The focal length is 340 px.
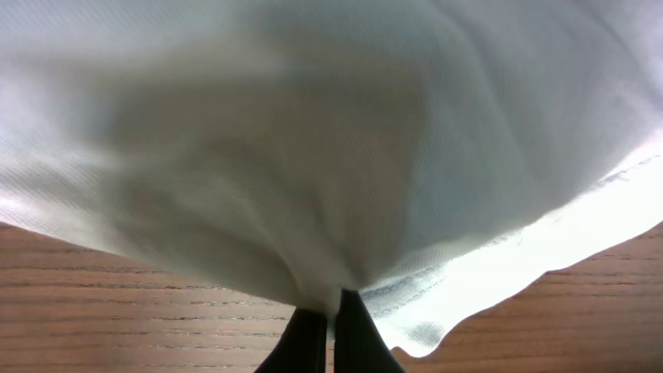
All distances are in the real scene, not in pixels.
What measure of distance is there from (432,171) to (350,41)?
0.03 m

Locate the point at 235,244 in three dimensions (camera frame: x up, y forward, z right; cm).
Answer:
(-1.4, 8.1, -2.2)

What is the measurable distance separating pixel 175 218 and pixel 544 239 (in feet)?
0.32

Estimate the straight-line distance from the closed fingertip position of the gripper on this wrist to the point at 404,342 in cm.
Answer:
3.0

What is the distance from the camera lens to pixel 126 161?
2.65 inches

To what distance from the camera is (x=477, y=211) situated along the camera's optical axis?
0.09 meters

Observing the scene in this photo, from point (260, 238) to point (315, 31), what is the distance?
0.154ft

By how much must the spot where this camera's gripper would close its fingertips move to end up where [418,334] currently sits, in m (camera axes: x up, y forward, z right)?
(-0.012, 0.010, 0.028)

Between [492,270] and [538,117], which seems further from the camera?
[492,270]

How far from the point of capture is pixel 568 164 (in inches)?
3.24

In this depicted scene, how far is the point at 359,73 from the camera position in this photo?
0.07 meters

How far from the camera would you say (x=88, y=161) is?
67 mm

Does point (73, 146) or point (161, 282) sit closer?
point (73, 146)

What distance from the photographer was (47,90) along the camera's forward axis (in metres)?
0.06

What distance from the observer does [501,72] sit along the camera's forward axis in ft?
0.23

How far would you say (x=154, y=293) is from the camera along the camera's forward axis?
0.09 m

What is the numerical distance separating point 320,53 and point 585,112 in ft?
0.20

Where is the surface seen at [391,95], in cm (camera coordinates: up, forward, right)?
(1.8, 6.8, 1.3)

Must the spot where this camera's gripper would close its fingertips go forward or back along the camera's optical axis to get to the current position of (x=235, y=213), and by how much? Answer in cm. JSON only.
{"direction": "back", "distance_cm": 1.9}

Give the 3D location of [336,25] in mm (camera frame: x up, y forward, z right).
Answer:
(29, 60, 1)

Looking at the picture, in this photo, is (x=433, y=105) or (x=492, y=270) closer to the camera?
(x=433, y=105)

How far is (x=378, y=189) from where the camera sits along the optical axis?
0.08 metres

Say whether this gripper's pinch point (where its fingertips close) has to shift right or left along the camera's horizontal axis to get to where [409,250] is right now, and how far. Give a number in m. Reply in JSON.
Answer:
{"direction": "right", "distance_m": 0.021}

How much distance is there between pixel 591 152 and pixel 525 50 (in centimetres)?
3.4

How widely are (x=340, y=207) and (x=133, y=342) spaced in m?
0.07
